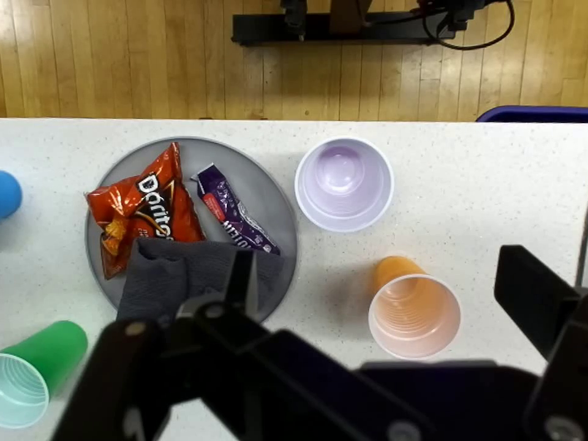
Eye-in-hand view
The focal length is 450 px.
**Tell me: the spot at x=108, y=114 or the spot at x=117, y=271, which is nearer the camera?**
The spot at x=117, y=271

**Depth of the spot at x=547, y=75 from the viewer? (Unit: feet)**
About 4 feet

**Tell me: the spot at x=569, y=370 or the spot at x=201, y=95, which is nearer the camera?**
The spot at x=569, y=370

